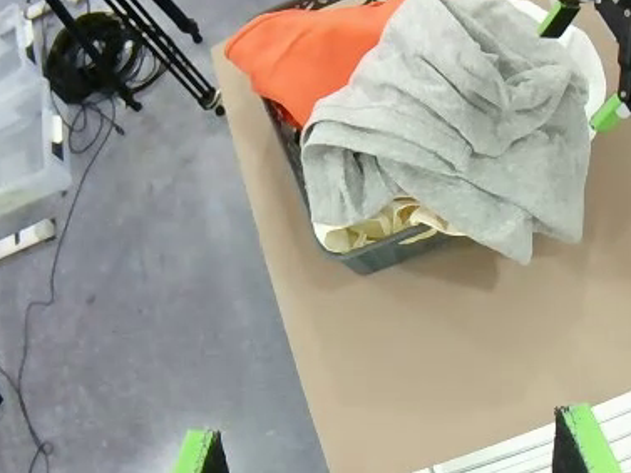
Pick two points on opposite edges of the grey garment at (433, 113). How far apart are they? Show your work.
Real span ~ 23.7 cm
Endpoints: (333, 94), (588, 144)
Span in pixels = sqrt((588 - 333)**2 + (144 - 94)**2) = 260 px
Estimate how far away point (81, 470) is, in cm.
155.8
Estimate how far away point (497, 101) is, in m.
0.472
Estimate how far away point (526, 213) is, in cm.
52.4
